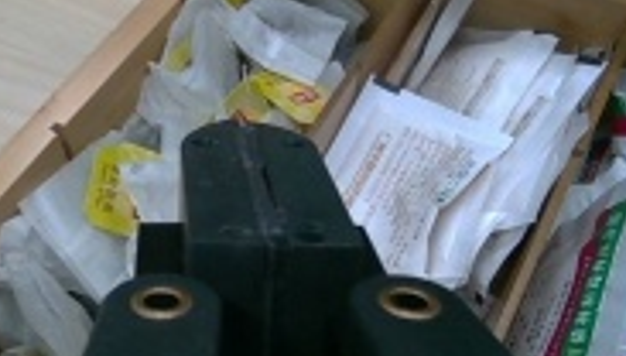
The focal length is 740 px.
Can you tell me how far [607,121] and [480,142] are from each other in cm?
5.6

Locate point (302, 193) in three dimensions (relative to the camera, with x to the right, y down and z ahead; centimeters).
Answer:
(-0.2, 0.2, 9.6)

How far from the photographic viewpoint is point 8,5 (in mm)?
355

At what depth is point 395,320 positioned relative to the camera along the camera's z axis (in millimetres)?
74

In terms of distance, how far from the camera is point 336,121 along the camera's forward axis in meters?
0.247

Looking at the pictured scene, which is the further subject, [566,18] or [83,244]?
[566,18]

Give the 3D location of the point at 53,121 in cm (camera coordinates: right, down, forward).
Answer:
(-8.2, -1.8, 22.5)

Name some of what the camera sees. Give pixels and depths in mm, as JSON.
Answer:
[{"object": "sachets", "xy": [412, 152], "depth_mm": 246}]

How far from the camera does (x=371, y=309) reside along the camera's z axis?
0.249 ft

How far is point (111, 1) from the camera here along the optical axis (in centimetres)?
36.1

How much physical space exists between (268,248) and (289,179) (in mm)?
21

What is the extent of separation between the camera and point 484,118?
10.35 inches

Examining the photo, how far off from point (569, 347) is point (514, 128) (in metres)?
0.086

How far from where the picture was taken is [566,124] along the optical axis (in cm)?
24.4

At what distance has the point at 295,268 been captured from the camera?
8.3cm

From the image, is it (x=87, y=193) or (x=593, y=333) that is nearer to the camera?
(x=593, y=333)

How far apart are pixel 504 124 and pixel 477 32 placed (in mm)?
49
